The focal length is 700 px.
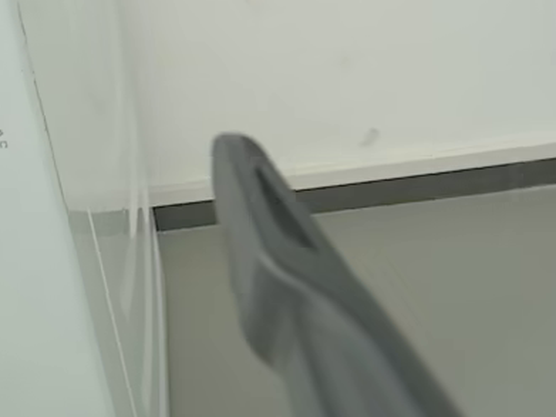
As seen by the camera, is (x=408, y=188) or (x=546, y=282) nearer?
(x=546, y=282)

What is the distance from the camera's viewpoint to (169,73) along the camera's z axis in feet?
3.13

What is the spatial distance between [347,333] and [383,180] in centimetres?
99.5

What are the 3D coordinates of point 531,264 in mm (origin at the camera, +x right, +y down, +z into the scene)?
(294, 62, 980)

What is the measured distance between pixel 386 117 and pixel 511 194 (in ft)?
0.69

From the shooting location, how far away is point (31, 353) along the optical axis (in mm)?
382

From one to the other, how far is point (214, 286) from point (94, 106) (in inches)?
20.16

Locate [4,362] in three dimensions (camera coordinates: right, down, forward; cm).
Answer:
(-15.1, 8.9, 38.3)

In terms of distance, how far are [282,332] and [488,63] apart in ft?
3.20

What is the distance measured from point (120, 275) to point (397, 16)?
0.60 m

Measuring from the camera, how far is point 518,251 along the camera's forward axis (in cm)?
100.5

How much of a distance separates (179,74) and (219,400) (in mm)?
423

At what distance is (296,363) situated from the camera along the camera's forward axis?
8.8cm

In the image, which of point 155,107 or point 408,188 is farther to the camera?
point 408,188

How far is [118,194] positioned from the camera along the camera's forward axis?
1.842ft

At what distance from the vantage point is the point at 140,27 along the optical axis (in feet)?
2.99

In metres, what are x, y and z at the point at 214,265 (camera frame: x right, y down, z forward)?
(-0.088, 0.078, 0.997)

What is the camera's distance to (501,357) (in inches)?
33.70

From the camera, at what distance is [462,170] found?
107.2cm

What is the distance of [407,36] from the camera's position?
3.187 ft
